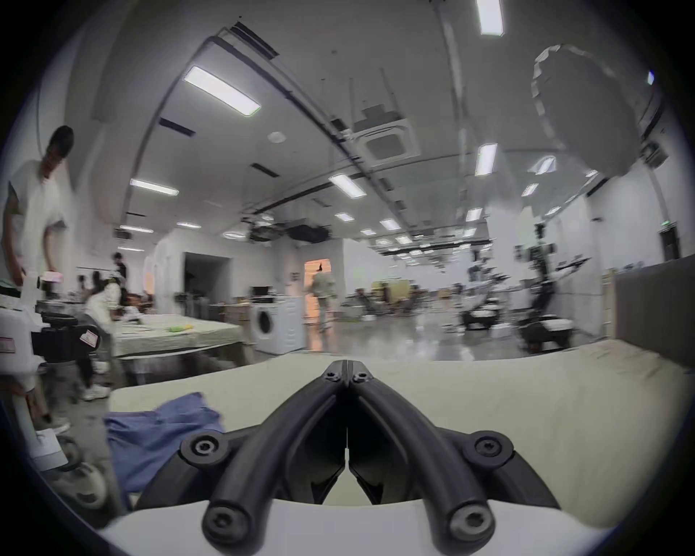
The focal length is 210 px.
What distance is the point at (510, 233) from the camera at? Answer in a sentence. From the lens, the point at (510, 233) is about 4.65 meters away.
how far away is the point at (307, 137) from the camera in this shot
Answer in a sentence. From the viewpoint of this photo, the point at (307, 137) is 4.74 meters away.
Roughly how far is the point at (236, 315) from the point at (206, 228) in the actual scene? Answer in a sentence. The actual distance between the point at (236, 315) and the point at (206, 228) is close to 4.57 meters.
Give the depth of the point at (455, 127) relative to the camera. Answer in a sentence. The estimated depth of the point at (455, 127) from the camera is 4.19 meters.
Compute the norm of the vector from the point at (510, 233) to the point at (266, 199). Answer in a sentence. distance from the point at (510, 233) to the point at (266, 199) is roughly 8.57 meters
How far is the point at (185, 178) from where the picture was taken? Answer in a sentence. From where the picture was taken, the point at (185, 178) is about 5.00 meters away.
